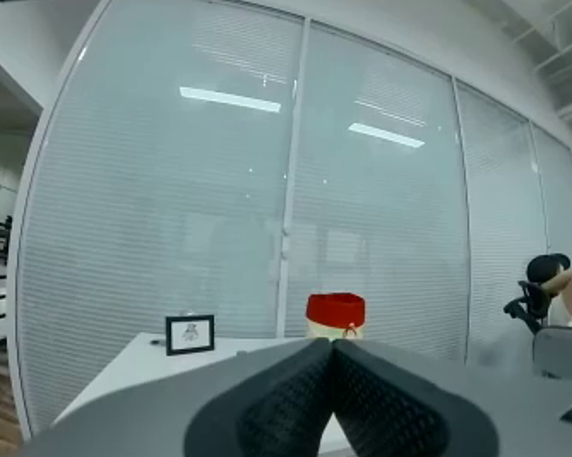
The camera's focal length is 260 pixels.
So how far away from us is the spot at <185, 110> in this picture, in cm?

Approximately 97.2 cm.

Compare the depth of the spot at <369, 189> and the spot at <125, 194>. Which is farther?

The spot at <369, 189>.

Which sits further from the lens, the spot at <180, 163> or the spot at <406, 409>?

The spot at <180, 163>.

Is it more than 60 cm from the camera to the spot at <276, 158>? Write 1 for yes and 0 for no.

1

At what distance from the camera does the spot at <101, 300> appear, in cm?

Approximately 83.5 cm.

